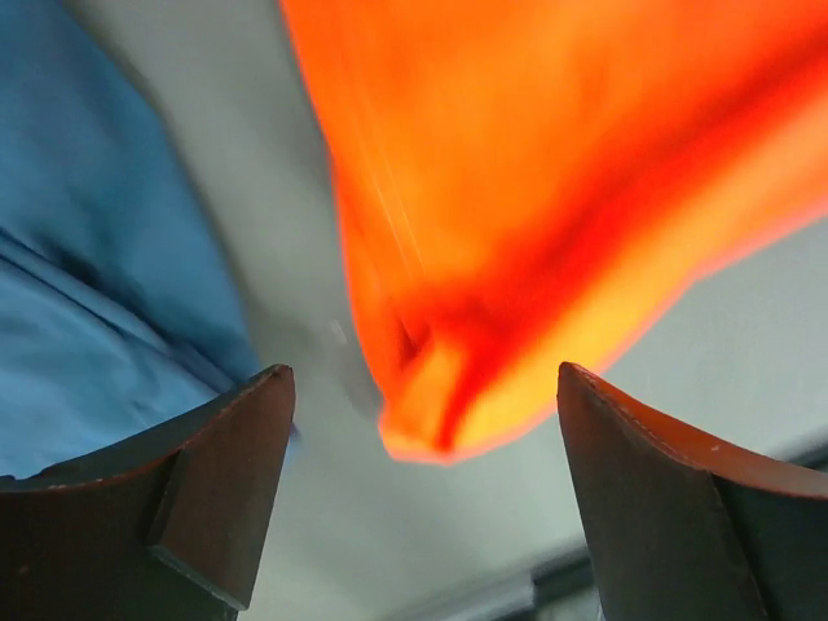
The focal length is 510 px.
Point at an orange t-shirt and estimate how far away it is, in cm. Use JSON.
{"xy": [550, 162], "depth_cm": 18.2}
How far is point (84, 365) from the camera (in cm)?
18.0
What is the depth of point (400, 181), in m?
0.180
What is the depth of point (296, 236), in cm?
19.5
